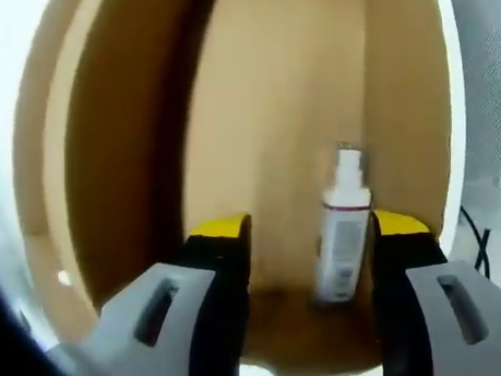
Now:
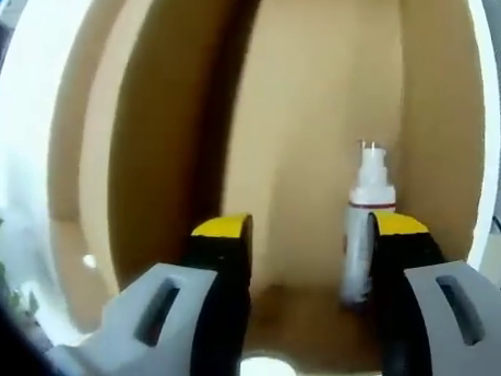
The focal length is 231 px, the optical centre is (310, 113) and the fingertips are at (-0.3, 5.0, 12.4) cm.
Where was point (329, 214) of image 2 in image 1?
[296, 216]
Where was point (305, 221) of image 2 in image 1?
[272, 223]
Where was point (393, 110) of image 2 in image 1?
[355, 107]
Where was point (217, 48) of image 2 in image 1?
[174, 41]
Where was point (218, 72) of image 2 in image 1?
[176, 66]
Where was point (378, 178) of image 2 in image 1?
[354, 181]
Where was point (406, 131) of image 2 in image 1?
[368, 128]
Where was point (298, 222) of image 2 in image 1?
[265, 224]
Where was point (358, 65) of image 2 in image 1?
[319, 59]
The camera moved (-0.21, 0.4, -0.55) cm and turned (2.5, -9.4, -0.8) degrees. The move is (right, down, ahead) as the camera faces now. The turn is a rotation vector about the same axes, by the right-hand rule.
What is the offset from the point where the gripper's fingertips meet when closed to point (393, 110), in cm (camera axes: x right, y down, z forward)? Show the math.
Match in image 1: (355, 107)
Lens distortion: small
With the camera's turn undone = (355, 107) rotated by (-2.5, 9.4, 0.8) degrees = (396, 118)
Shift in y = 118 - 110 = 8 px, too small to triangulate
Depth ≈ 16.5 cm
Right of the camera ≈ 6.2 cm
Down from the camera ≈ -0.2 cm
From the fingertips = (right, down, depth) - fingertips = (6.2, -0.2, 16.5) - (-0.3, 5.0, 12.4) = (6.5, -5.2, 4.1) cm
Between the fingers? no
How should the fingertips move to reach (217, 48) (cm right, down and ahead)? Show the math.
Match in image 1: (174, 41)
Lens distortion: too large to triangulate
Depth ≈ 15.3 cm
Right of the camera ≈ -6.7 cm
Down from the camera ≈ -4.7 cm
From the fingertips = (right, down, depth) - fingertips = (-6.7, -4.7, 15.3) - (-0.3, 5.0, 12.4) = (-6.4, -9.7, 2.9) cm
Between the fingers? no
